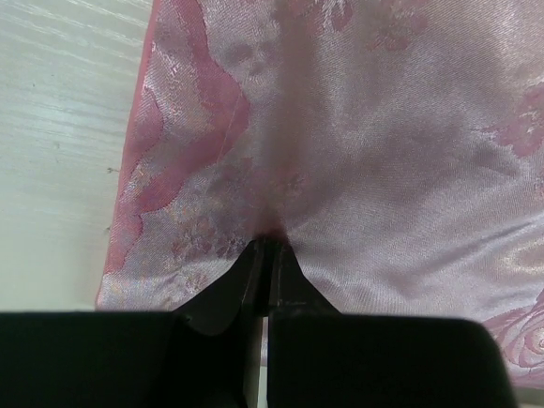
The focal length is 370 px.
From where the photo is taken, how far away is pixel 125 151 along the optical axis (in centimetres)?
11.5

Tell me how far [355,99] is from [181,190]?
6.3cm

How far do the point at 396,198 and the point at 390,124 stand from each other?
3.0 centimetres

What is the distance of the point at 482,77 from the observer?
0.347 ft

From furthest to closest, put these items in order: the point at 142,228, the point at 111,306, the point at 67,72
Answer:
the point at 111,306 → the point at 142,228 → the point at 67,72

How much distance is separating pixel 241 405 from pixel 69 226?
0.095 metres

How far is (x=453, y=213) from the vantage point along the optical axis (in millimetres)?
137

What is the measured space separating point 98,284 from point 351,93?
4.92 inches

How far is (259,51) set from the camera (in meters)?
0.099

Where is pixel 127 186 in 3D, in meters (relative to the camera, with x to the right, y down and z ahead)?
(-0.047, -0.006, 0.121)

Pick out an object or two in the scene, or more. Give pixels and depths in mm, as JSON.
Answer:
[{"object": "cloth", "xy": [377, 132], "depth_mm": 116}]

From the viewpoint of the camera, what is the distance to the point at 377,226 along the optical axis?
0.140 meters

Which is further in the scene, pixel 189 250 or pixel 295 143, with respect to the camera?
pixel 189 250

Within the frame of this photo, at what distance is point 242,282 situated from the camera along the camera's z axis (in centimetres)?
10.0

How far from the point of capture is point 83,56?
10.2cm

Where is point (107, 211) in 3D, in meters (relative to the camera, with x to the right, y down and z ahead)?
(-0.059, 0.003, 0.133)

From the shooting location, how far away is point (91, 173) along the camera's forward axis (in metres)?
0.124

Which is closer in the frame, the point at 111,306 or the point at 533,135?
the point at 533,135
